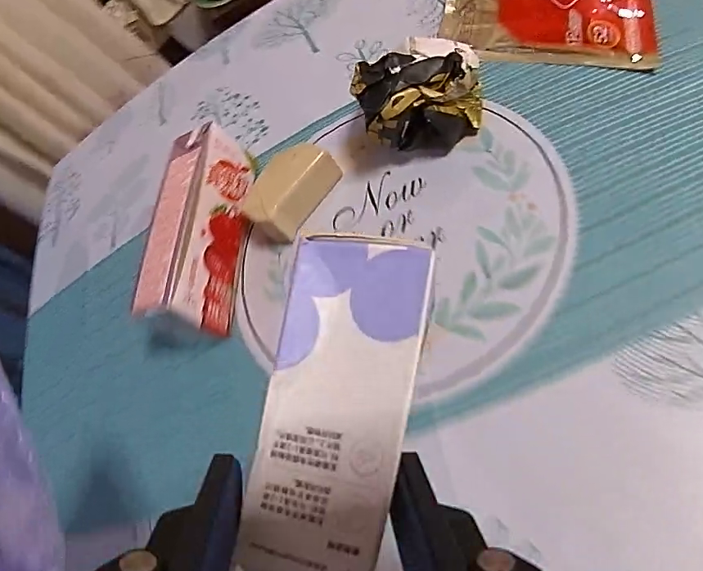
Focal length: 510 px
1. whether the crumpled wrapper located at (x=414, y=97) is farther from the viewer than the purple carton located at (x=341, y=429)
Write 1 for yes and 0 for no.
1
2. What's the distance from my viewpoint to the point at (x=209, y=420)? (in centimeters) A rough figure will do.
27cm.
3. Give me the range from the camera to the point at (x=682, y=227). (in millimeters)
201mm.
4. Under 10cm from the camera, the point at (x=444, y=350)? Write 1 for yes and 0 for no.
0
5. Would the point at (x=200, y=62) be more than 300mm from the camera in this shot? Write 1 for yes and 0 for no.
1
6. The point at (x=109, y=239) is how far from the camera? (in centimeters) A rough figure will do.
40cm.
